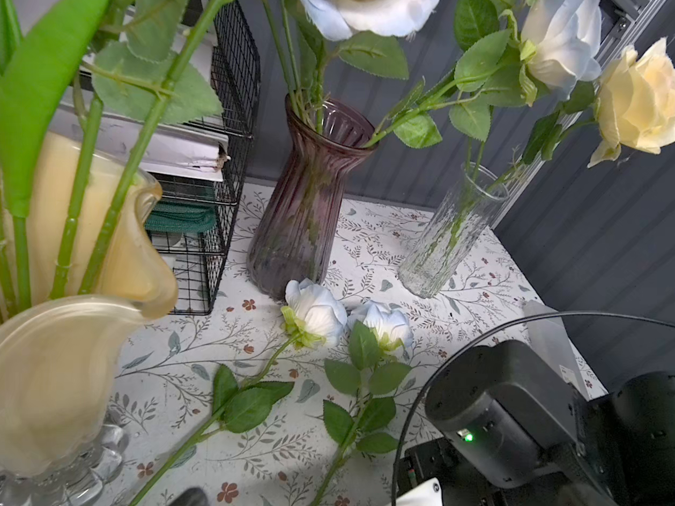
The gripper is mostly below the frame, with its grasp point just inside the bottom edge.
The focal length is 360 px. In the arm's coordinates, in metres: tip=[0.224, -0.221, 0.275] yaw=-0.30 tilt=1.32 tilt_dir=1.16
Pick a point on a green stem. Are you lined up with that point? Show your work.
Green stem: pixel (205, 24)
Spot straight below the gripper: below the picture
Gap right in the picture ≈ -0.106 m
Gap up in the picture ≈ 0.167 m
Picture right, in the arm's axes = (cos(yaw), sin(yaw)) = (cos(-0.30), sin(-0.30)) = (0.955, -0.296)
Picture up, in the arm's axes = (-sin(yaw), cos(yaw)) = (0.296, 0.955)
Move = gap right × picture right + gap up × picture up = -0.106 × (0.955, -0.296) + 0.167 × (0.296, 0.955) = (-0.052, 0.191) m
New position = tip + move = (0.224, -0.221) + (-0.052, 0.191) = (0.172, -0.030) m
Length of the move = √((-0.052)² + 0.191²) = 0.198 m
Lined up (within 0.02 m)? 0.198 ≥ 0.02, so no
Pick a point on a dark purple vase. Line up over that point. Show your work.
Dark purple vase: pixel (291, 247)
Spot straight below the gripper: below the picture
Gap right in the picture ≈ -0.039 m
Gap up in the picture ≈ 0.312 m
Picture right, in the arm's axes = (cos(yaw), sin(yaw)) = (cos(-0.30), sin(-0.30)) = (0.955, -0.296)
Picture up, in the arm's axes = (-sin(yaw), cos(yaw)) = (0.296, 0.955)
Move = gap right × picture right + gap up × picture up = -0.039 × (0.955, -0.296) + 0.312 × (0.296, 0.955) = (0.055, 0.310) m
New position = tip + move = (0.224, -0.221) + (0.055, 0.310) = (0.279, 0.089) m
Length of the move = √(0.055² + 0.310²) = 0.315 m
Already lined up (within 0.02 m)? 0.315 ≥ 0.02, so no
